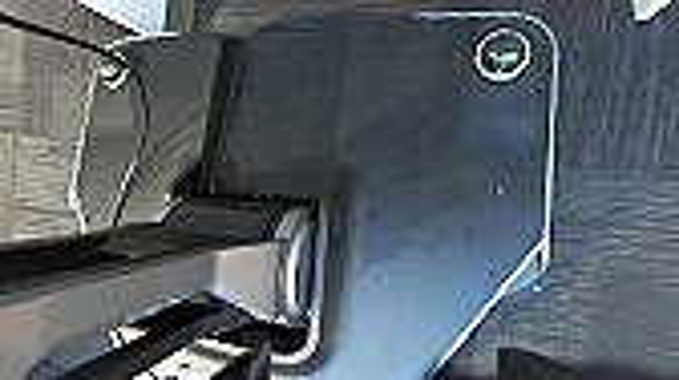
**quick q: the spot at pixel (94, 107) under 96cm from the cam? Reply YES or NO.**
YES

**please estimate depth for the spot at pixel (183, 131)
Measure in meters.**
About 0.500m from the camera.

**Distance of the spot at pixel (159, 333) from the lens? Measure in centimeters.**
The camera is 24.9cm from the spot at pixel (159, 333).

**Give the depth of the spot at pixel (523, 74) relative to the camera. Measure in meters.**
The camera is 0.382m from the spot at pixel (523, 74).

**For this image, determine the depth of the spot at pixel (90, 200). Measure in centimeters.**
Close to 53.7cm.

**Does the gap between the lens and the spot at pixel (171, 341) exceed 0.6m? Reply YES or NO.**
NO

